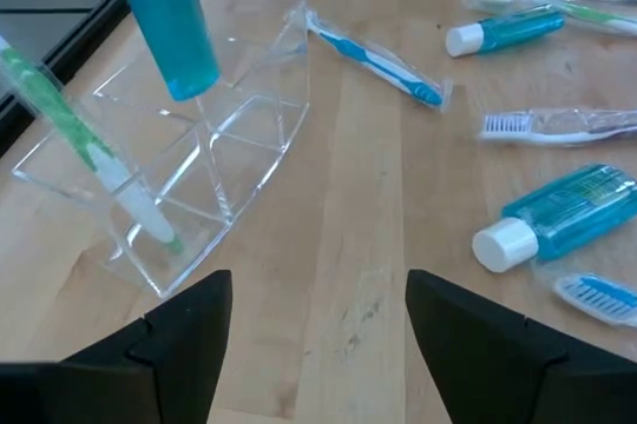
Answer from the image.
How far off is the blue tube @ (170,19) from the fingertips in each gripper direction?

Left by 6.8 cm / up by 8.4 cm / forward by 12.0 cm.

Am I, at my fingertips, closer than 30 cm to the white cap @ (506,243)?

Yes.

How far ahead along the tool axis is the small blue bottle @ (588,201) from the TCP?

8.8 cm.

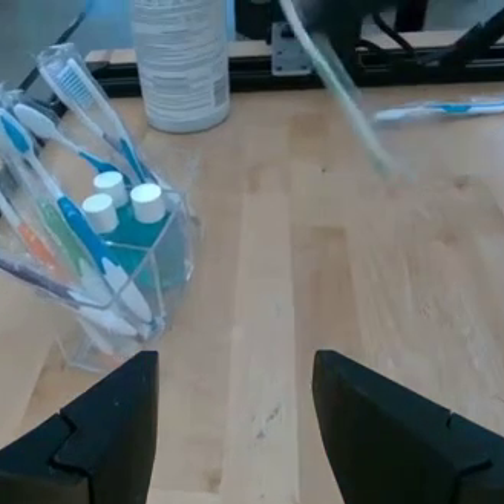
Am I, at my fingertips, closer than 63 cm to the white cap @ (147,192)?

Yes.

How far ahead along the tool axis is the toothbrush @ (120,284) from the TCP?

22.3 cm.

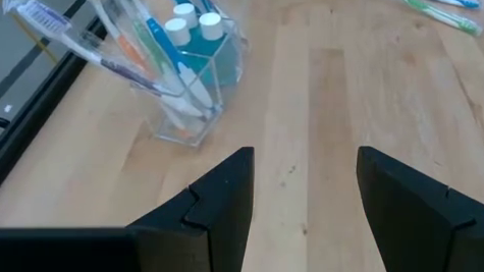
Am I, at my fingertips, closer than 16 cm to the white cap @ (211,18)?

No.

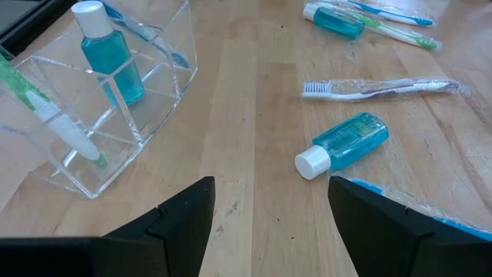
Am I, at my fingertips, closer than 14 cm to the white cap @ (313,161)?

Yes.

